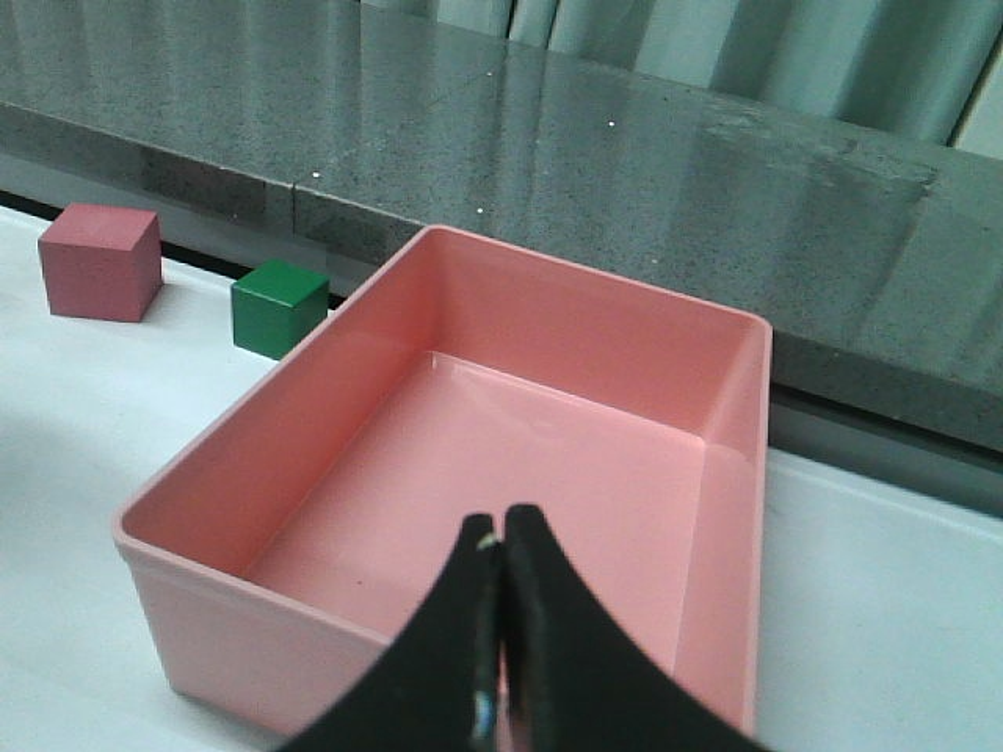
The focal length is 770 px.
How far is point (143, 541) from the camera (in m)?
0.300
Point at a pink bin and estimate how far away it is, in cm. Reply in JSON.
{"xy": [492, 375], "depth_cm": 56.6}
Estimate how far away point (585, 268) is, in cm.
50.9
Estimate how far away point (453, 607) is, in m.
0.085
